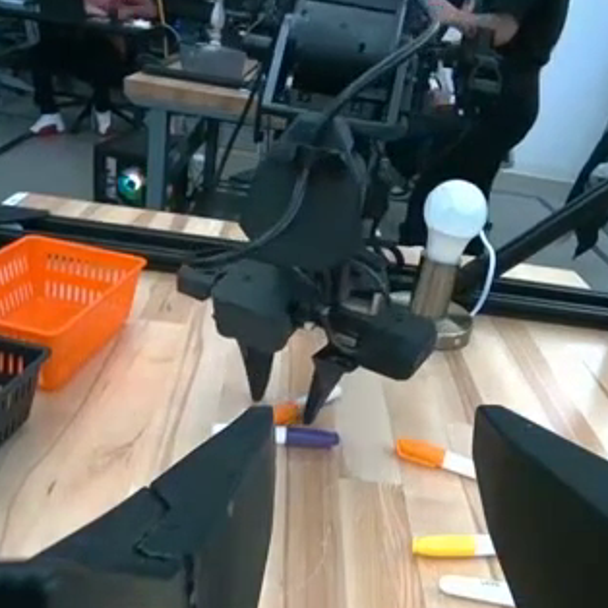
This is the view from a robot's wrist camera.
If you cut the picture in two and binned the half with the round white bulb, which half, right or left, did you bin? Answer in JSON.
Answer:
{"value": "right"}
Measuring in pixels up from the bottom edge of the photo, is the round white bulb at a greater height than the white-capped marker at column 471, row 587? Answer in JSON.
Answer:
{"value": "yes"}
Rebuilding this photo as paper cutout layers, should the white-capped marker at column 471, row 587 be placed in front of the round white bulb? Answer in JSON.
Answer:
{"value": "yes"}
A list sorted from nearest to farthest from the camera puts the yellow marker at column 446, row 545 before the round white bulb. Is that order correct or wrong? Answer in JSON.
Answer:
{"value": "correct"}
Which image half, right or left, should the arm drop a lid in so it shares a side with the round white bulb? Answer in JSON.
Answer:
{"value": "right"}
